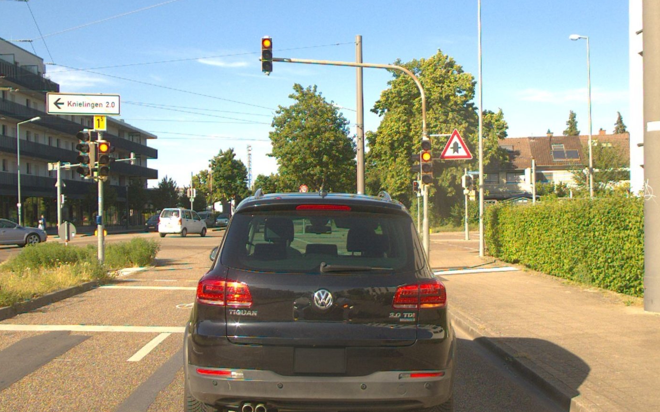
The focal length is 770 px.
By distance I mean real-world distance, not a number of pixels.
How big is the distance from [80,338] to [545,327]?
5725mm

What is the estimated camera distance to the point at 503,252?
2165cm

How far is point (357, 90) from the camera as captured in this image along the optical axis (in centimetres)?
5186

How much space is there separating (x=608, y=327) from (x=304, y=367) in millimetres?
6039

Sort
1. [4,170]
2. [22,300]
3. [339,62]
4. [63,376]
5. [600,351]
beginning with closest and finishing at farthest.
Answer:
[63,376], [600,351], [22,300], [339,62], [4,170]

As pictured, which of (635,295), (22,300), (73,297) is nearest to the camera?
(22,300)

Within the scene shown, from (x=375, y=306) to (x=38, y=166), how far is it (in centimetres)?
7591

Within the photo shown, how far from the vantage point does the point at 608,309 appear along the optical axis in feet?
36.4

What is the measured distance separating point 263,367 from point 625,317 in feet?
23.6

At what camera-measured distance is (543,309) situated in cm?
1124

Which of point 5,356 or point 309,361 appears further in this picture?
point 5,356

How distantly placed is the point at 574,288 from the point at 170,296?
7.40 meters

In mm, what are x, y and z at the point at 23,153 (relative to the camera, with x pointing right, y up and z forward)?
(-26740, 4331, 67186)

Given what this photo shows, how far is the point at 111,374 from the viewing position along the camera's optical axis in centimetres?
729

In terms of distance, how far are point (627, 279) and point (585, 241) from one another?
169 cm

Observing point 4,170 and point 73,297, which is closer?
point 73,297

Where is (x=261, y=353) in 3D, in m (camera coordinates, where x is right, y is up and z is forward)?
(-0.41, -0.85, 4.62)

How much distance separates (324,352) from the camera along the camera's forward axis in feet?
14.6

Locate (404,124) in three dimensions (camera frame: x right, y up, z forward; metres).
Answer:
(4.83, 5.04, 49.60)

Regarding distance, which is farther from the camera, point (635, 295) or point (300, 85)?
point (300, 85)

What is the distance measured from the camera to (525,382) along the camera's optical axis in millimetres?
7052

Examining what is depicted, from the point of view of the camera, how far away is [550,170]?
2852 inches

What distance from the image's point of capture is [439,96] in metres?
49.5
